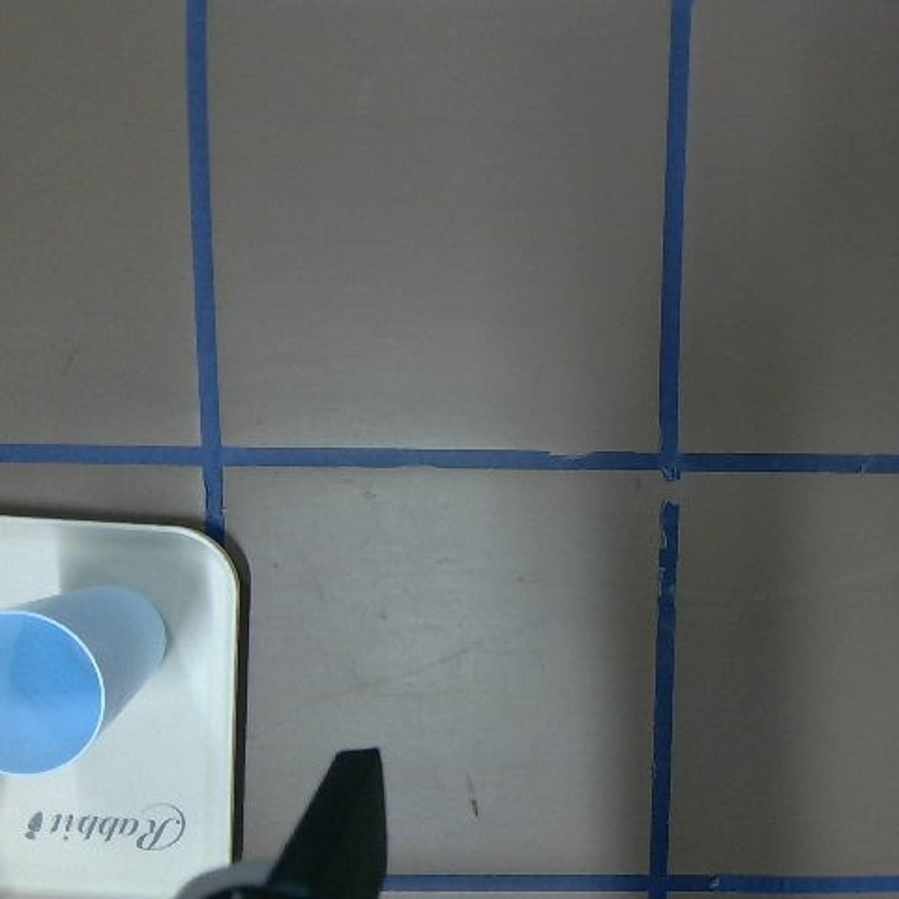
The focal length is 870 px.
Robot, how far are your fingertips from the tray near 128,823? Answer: Around 434mm.
